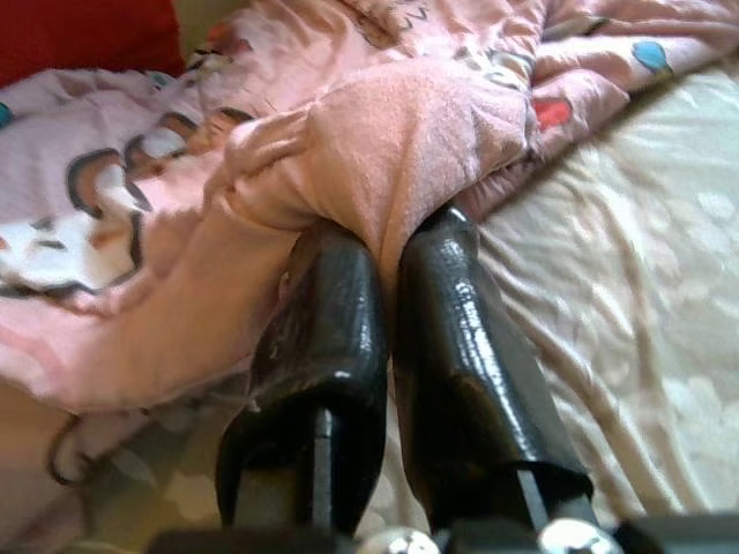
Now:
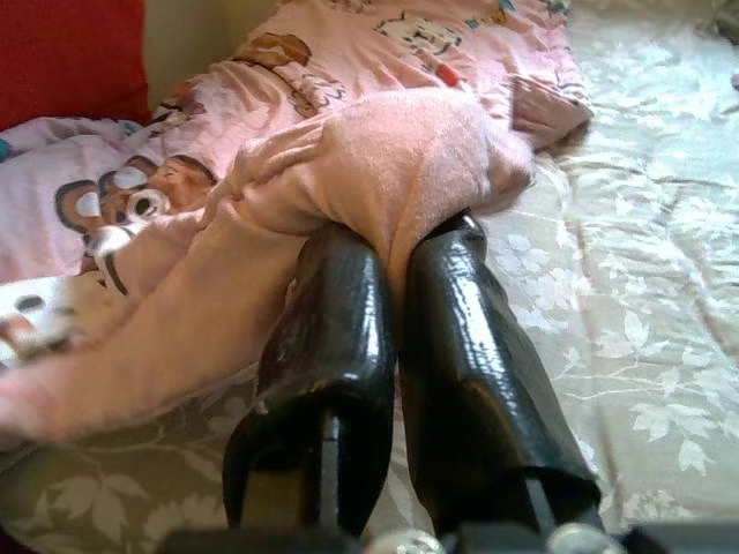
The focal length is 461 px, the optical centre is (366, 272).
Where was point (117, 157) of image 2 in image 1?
[145, 117]
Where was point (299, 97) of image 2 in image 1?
[367, 23]
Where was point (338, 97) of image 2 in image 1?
[423, 17]
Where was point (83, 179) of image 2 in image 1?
[103, 148]
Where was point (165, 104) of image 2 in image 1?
[199, 50]
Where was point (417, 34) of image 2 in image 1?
out of view
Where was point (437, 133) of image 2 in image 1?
moved
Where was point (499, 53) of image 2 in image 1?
out of view
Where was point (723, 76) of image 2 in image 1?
out of view
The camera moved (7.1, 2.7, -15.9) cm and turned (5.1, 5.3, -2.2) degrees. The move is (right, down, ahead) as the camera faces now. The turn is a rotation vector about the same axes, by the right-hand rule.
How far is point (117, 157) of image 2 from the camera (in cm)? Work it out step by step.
Match in image 1: (145, 117)
Lens distortion: small
With the camera's turn undone = (145, 117) rotated by (-5.1, -5.3, 2.2) degrees = (103, 146)
Shift in x = 103 - 117 = -14 px
Pixels from centre = 103 - 366 = -263 px
Depth = (focal length * move right - pixels from centre * move ahead) / shift = (461 * 7.1 - (-263) * (-15.9)) / (-14) = (3273.1 - 4181.7) / (-14) = -908.6 / (-14) = 64.9 cm
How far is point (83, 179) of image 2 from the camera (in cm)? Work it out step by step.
Match in image 1: (103, 148)
Lens distortion: small
With the camera's turn undone = (103, 148) rotated by (-5.1, -5.3, 2.2) degrees = (54, 174)
Shift in x = 54 - 83 = -29 px
Pixels from centre = 54 - 366 = -312 px
Depth = (focal length * move right - pixels from centre * move ahead) / shift = (461 * 7.1 - (-312) * (-15.9)) / (-29) = (3273.1 - 4960.8) / (-29) = -1687.7 / (-29) = 58.2 cm
